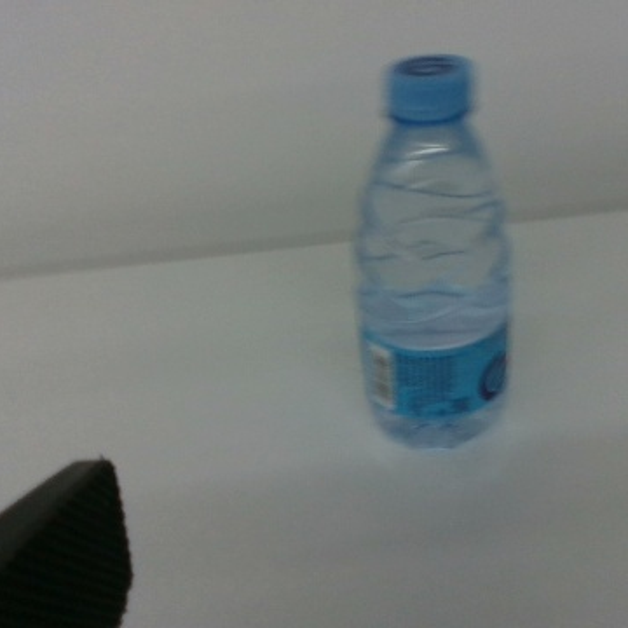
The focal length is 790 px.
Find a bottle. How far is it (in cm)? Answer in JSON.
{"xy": [459, 337], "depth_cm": 30.3}
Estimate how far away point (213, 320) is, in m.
0.474
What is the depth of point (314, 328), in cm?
45.6
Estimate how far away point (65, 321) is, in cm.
48.5
